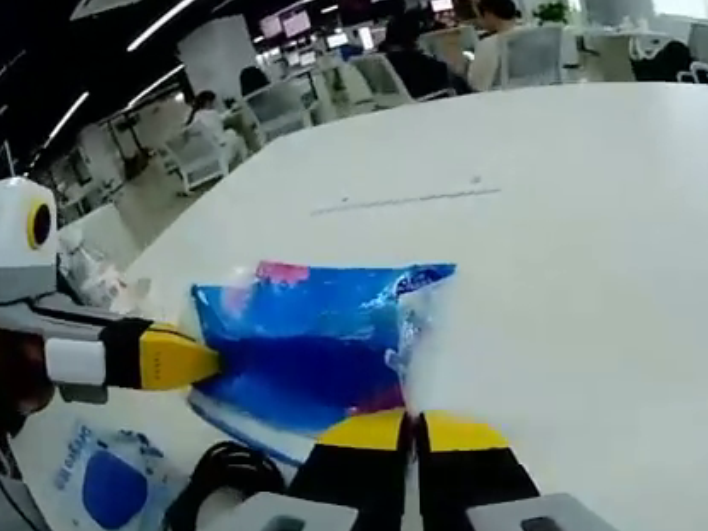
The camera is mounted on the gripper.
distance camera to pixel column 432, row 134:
27.0 in
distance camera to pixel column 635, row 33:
67.9 in
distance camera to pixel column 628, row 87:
24.9 in
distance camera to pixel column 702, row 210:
9.9 in
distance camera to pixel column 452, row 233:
15.1 in
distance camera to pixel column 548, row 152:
18.3 in
